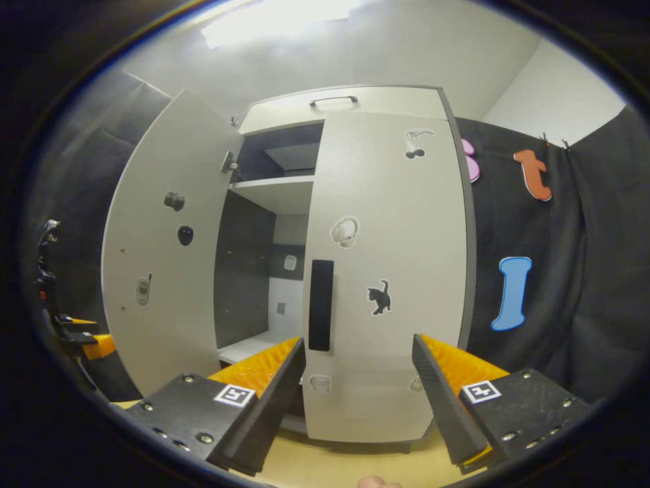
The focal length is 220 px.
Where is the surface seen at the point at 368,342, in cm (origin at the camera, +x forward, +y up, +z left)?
(28.5, -16.5, -6.0)

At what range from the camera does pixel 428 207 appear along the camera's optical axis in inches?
11.63

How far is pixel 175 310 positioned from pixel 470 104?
198.7cm

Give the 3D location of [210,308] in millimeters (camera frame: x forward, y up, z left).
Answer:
(383, -143, 237)

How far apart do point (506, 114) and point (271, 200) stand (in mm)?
1595

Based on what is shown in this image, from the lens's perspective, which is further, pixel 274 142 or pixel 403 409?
pixel 274 142

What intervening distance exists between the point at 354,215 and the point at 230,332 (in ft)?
1.421

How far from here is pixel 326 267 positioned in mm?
291

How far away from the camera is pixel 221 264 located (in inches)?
17.38

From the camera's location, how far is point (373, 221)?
0.309 m

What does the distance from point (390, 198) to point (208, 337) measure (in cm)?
45.1

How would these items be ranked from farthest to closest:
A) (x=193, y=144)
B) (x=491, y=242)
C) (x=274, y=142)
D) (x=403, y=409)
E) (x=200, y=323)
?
1. (x=491, y=242)
2. (x=274, y=142)
3. (x=200, y=323)
4. (x=193, y=144)
5. (x=403, y=409)

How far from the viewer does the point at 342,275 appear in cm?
30.7

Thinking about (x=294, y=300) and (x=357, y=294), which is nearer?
(x=357, y=294)

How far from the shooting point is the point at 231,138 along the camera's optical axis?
38.8 cm

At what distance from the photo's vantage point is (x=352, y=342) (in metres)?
0.290

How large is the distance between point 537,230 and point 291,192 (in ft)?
2.712

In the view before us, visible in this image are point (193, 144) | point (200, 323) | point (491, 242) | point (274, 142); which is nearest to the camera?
point (193, 144)

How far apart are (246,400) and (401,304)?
0.265 m

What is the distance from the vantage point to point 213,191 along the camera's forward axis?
0.380 m

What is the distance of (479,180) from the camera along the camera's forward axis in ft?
1.883

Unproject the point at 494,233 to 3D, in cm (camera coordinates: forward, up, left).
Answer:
(56.0, 4.4, -55.8)

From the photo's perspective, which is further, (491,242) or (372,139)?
(491,242)
